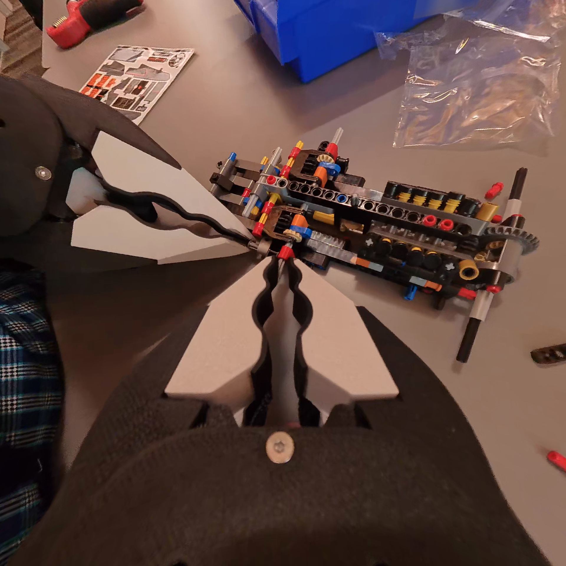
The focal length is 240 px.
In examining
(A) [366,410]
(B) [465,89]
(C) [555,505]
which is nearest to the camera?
(A) [366,410]

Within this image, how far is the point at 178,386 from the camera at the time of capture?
0.065 metres

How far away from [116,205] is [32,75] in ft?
0.214

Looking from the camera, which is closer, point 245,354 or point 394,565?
point 394,565

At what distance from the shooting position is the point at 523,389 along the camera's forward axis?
0.120 m

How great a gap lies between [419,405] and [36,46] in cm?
392.9

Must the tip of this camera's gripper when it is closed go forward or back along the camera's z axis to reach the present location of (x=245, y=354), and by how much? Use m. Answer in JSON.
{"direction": "back", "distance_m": 0.078}

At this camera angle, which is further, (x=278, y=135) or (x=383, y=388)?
(x=278, y=135)

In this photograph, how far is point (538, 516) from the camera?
10.5cm

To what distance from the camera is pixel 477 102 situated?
178mm

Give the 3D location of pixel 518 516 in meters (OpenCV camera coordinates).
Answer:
(0.106, 0.105, 0.107)

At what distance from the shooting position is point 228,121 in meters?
0.237

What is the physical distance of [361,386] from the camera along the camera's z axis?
6.5 cm

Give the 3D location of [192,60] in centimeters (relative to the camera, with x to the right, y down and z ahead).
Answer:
(-11.0, -27.0, 28.8)

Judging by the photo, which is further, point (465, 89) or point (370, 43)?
point (370, 43)

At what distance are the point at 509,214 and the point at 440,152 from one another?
0.225 ft

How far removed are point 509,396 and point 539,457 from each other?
1.03 inches

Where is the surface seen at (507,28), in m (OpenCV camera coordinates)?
(0.181, -0.206, 0.192)

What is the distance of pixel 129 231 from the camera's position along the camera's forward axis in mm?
133

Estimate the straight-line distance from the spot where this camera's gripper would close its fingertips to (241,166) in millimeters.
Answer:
97

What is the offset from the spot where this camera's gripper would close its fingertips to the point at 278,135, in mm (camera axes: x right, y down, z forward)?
(-4, -119, 64)

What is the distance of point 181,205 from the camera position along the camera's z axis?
143mm

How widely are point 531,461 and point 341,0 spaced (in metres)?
0.315

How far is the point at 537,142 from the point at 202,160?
10.18 inches

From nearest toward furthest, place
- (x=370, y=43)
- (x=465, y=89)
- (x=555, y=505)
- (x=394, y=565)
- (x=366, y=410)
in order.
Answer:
(x=394, y=565)
(x=366, y=410)
(x=555, y=505)
(x=465, y=89)
(x=370, y=43)

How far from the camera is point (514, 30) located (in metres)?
0.190

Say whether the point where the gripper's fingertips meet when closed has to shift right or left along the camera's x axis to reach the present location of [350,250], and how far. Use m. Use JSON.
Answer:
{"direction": "right", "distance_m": 0.045}
